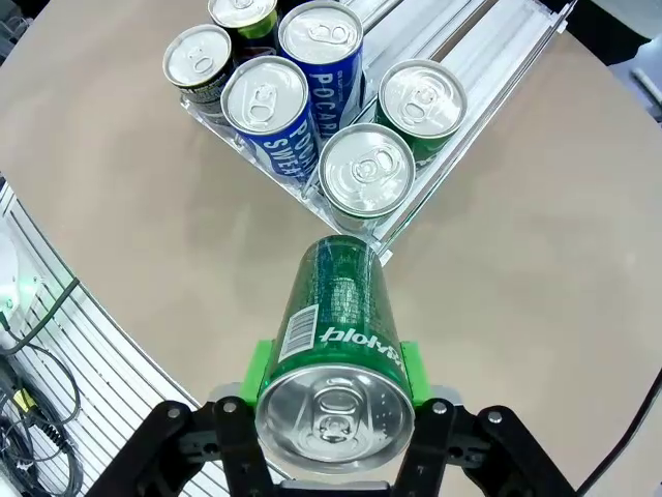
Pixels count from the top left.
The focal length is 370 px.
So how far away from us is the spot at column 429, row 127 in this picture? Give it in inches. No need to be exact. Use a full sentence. The z-distance from the camera to the spot at column 429, row 127 is 8 inches.
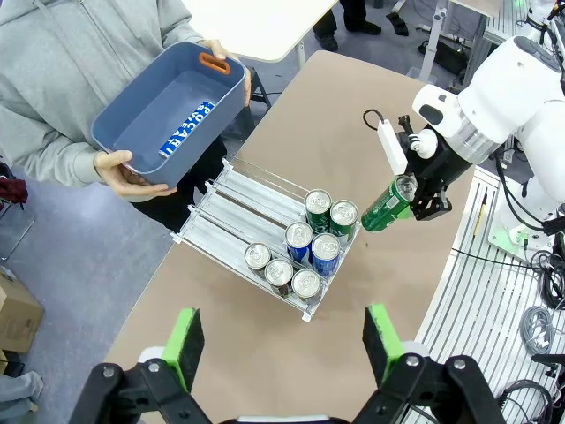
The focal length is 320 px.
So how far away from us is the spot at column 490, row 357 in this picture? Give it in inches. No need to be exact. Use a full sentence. The z-distance from the camera to the spot at column 490, row 357 is 26 inches.
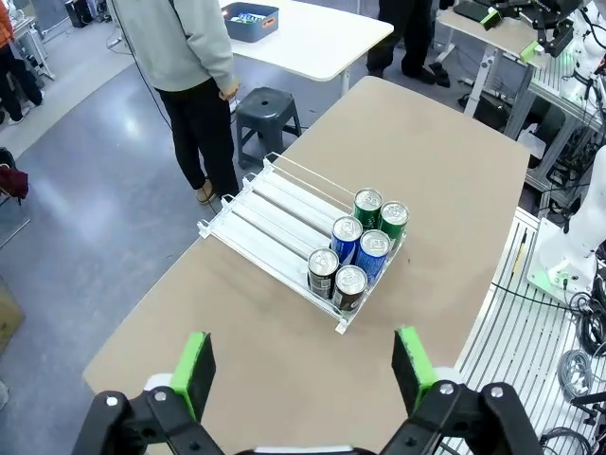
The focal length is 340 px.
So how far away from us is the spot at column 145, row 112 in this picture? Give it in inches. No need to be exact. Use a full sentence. The z-distance from the camera to the spot at column 145, row 112 is 94 inches.
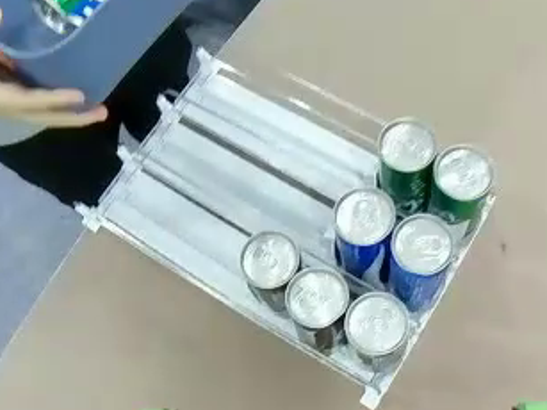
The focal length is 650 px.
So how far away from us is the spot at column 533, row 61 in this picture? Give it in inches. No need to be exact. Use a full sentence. The z-distance from the camera to the spot at column 533, row 61 is 28 inches.
